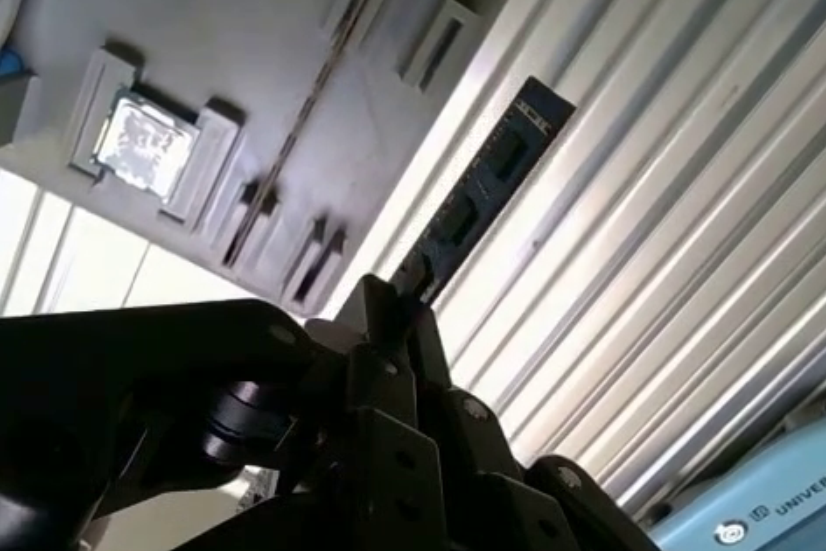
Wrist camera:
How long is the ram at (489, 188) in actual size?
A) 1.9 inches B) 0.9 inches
A
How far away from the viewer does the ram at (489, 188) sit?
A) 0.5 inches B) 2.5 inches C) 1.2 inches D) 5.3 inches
D
